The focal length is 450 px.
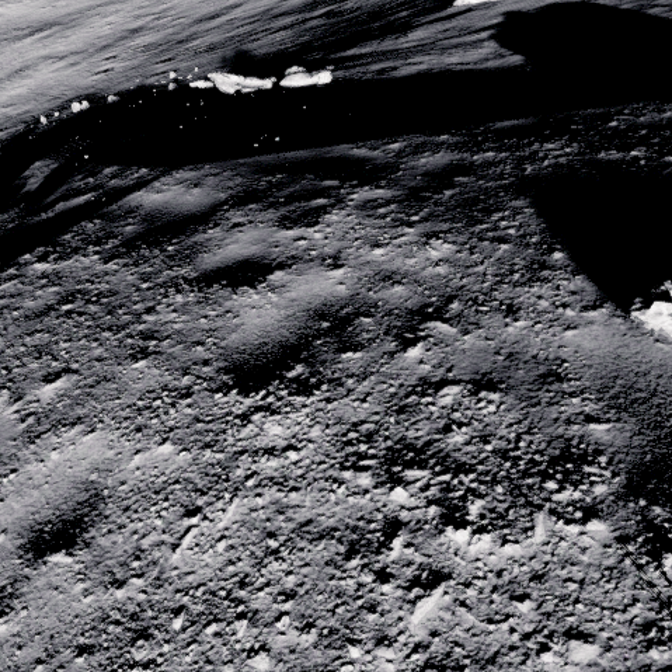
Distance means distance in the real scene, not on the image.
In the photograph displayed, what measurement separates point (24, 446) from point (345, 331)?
205 cm

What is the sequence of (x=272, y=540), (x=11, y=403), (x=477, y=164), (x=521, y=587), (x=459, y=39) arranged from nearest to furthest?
(x=521, y=587)
(x=272, y=540)
(x=11, y=403)
(x=477, y=164)
(x=459, y=39)

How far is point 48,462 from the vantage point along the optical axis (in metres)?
2.50

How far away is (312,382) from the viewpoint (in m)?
2.64

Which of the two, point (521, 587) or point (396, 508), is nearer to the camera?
point (521, 587)

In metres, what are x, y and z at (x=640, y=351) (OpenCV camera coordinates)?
(1.63, 0.08, 2.51)

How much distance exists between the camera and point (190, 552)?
209cm

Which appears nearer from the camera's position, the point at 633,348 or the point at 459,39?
the point at 633,348

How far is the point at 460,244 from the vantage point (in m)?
3.37

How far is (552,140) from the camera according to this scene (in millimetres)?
4755

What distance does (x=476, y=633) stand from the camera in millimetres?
1775

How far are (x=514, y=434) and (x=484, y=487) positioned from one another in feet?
1.06

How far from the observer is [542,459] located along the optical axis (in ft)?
7.14

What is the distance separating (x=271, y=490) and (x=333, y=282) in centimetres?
156

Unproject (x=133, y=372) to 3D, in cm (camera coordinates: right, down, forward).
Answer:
(-132, 23, 288)

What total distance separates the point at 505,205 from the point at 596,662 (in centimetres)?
310

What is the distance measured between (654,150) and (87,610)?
5600 millimetres

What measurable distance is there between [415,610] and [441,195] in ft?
10.7

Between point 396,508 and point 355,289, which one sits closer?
point 396,508

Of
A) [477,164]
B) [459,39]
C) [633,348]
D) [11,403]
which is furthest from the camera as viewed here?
[459,39]

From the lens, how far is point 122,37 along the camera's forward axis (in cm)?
3042

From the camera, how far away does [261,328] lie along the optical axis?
3.01m

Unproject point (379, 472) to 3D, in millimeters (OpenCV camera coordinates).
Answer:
(207, 659, 2230)
